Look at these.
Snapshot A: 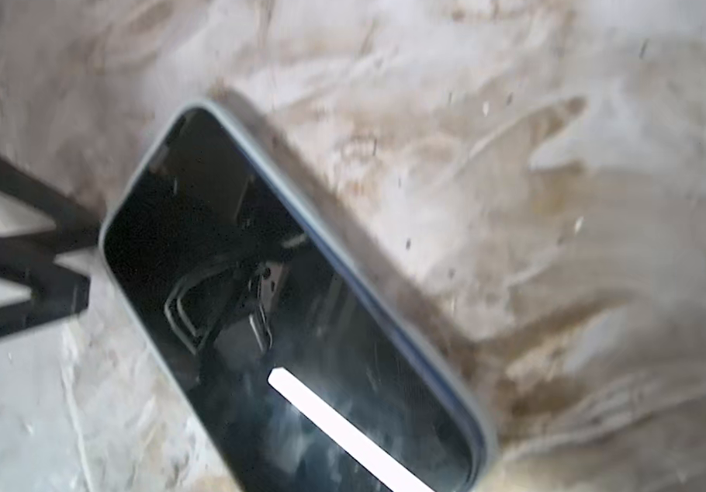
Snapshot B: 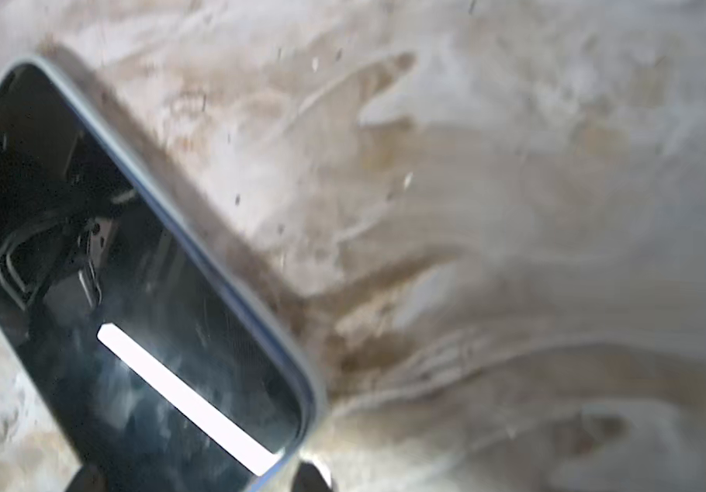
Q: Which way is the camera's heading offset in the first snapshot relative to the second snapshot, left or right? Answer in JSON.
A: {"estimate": "left"}
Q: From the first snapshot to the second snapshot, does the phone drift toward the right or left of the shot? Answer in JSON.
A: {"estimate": "left"}
